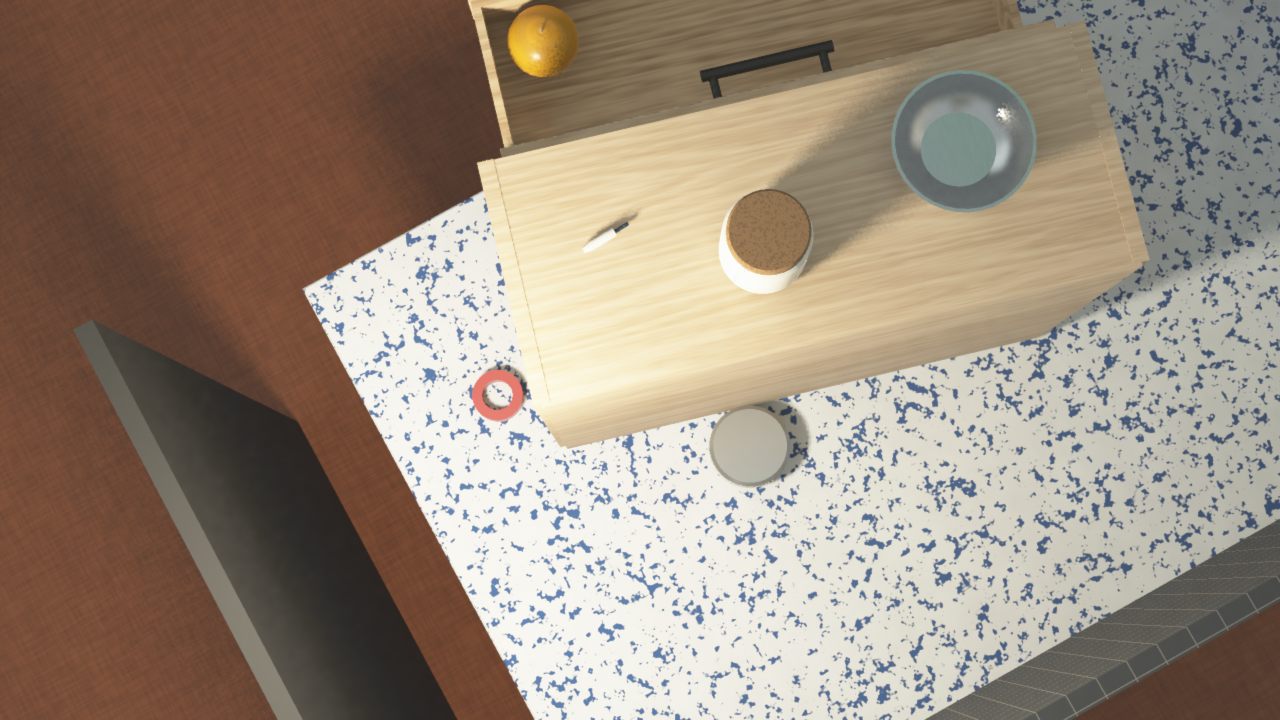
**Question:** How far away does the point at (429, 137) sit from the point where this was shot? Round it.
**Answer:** From the viewpoint of this photo, the point at (429, 137) is 3.0 meters away.

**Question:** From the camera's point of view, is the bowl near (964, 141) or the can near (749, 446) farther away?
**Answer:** Out of the can near (749, 446) and the bowl near (964, 141), the one further from the camera is the can.

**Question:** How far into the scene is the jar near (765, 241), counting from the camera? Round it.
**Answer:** The distance from the camera to the jar near (765, 241) comes out to 1.6 meters.

